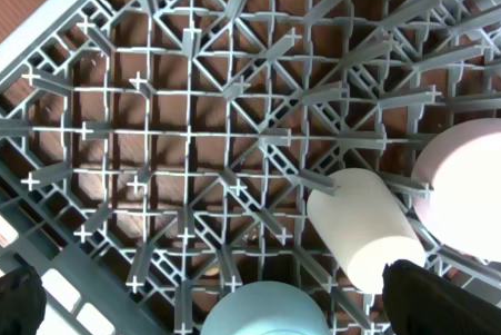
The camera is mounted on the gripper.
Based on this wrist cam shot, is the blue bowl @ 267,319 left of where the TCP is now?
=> no
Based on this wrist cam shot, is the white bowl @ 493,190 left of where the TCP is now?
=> no
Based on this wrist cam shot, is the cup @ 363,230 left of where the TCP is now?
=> no
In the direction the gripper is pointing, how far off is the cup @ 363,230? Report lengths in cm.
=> 14.4 cm
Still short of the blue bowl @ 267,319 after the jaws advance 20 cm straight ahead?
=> no
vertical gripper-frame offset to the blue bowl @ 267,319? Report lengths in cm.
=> down: 16.6 cm
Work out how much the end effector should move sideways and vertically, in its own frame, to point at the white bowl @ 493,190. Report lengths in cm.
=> right: 21.6 cm, then down: 7.0 cm
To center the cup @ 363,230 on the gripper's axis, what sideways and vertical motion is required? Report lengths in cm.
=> right: 11.6 cm, then down: 9.5 cm
